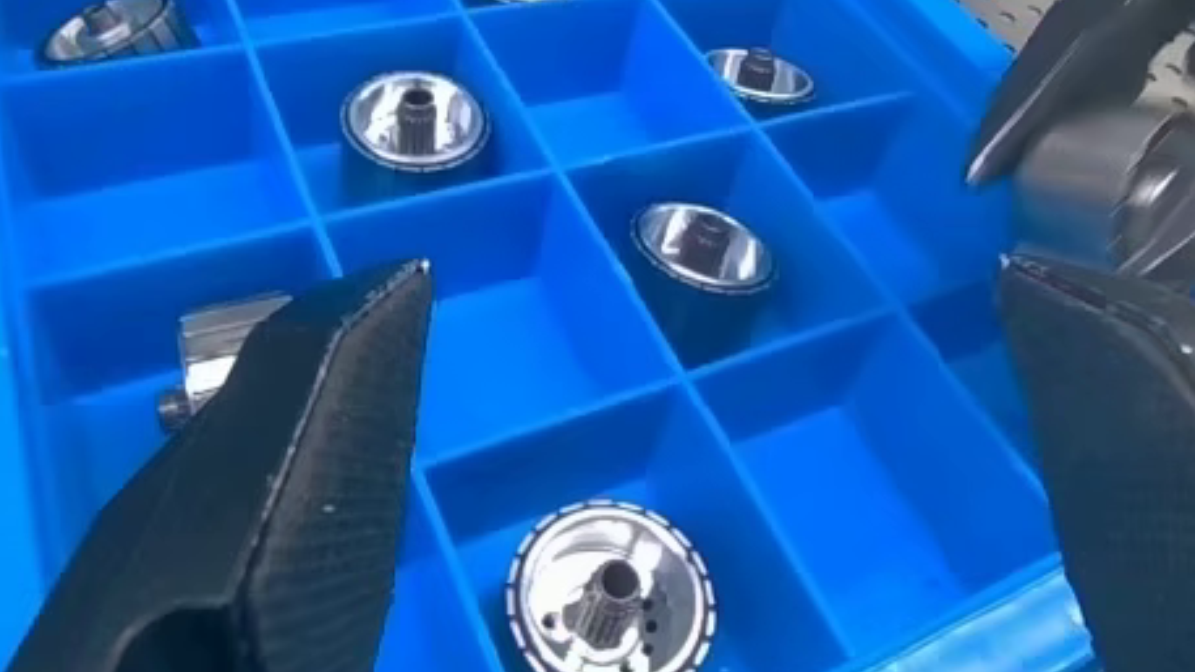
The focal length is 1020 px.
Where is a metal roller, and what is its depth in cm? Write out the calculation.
Pixel: (607, 589)
Edge pixels: (512, 635), (714, 606)
Span in the image = sqrt((714 - 512)^2 + (635 - 606)^2) = 204 px
Actual span: about 3.3 cm
Depth = focal length * actual span / span in the image = 1020 * 3.3 / 204 = 16.5 cm
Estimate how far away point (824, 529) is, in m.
0.207
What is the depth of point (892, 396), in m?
0.211
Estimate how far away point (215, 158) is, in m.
0.239
